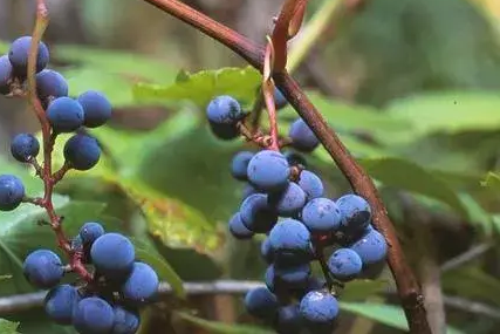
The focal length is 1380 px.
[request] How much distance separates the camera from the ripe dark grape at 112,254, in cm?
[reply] 29 centimetres
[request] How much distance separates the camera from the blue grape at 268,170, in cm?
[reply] 29 centimetres
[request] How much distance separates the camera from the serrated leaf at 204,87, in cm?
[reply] 39 centimetres
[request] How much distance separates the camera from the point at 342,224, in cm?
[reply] 29 centimetres
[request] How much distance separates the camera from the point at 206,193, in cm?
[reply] 42 centimetres
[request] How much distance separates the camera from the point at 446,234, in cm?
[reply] 50 centimetres
